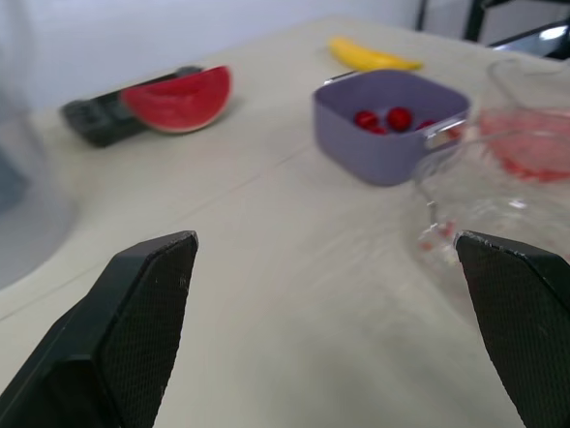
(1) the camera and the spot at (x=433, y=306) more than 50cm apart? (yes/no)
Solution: no
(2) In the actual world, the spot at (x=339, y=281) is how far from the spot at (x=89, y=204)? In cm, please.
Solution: 27.7
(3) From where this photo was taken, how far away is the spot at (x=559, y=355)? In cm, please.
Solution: 6.2
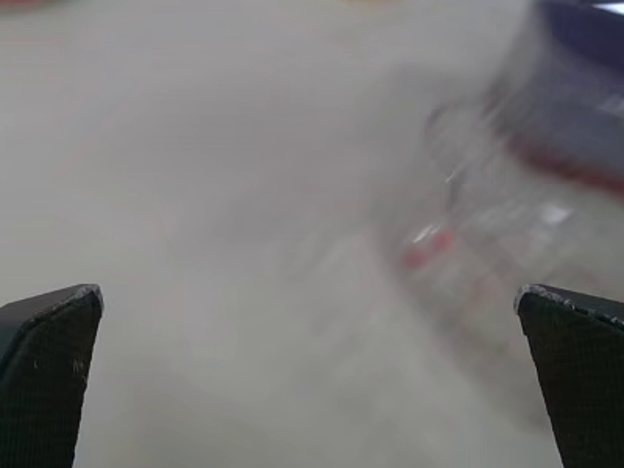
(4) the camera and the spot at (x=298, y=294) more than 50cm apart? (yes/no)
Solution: no
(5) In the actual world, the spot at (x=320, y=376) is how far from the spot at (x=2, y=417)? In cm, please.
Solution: 18.7
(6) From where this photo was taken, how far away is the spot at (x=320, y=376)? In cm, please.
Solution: 24.1
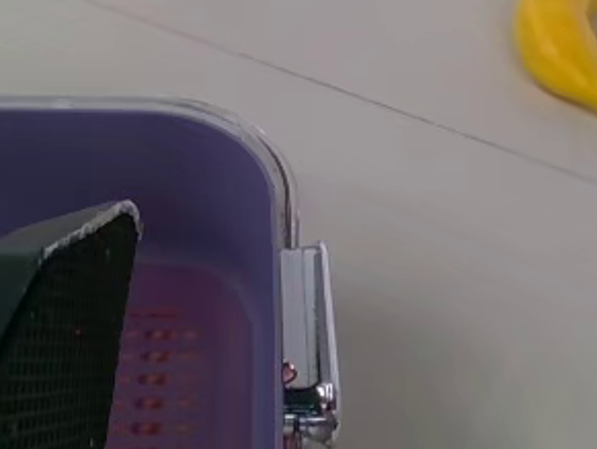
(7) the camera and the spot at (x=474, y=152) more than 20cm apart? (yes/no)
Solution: yes
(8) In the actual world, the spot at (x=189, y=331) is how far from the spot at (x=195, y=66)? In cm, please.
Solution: 16.1
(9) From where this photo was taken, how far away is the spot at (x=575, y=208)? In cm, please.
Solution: 30.2
